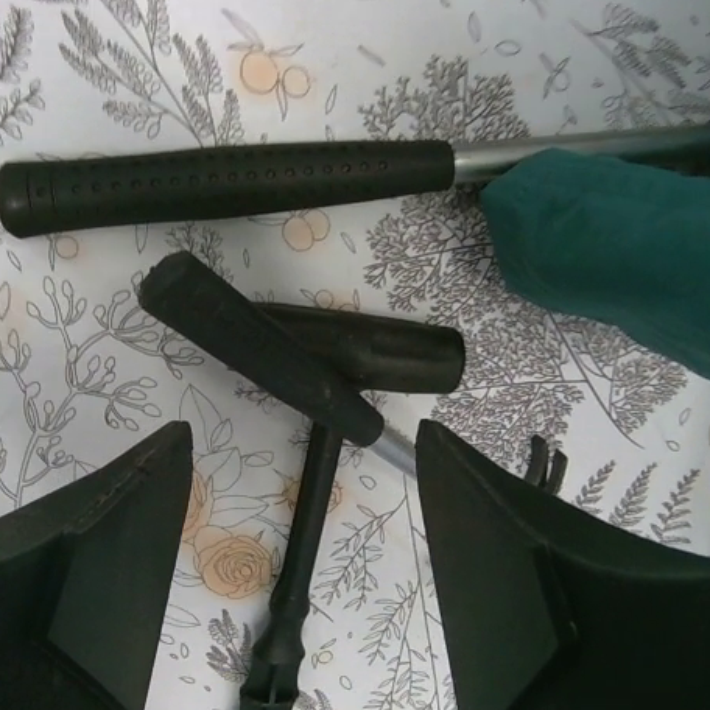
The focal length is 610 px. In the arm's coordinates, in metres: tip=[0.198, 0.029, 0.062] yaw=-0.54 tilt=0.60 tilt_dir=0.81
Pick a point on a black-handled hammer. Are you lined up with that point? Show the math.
Black-handled hammer: at (229, 181)
Where the gripper would land, going straight down: (291, 397)
Offset right in the image ≈ -0.015 m
Offset up in the image ≈ 0.058 m
Image right, in the arm's axes = (cos(yaw), sin(yaw)) = (cos(-0.54), sin(-0.54)) = (0.858, -0.514)
Image up, in the arm's axes = (-sin(yaw), cos(yaw)) = (0.514, 0.858)
Move = offset right * image right + offset up * image up = -0.015 * (0.858, -0.514) + 0.058 * (0.514, 0.858) = (0.017, 0.057) m
Target = tip + move = (0.198, 0.029) + (0.017, 0.057) = (0.215, 0.086) m
Length of the move = sqrt(0.017^2 + 0.057^2) = 0.059 m
Lined up (within 0.02 m)? 0.059 >= 0.02, so no
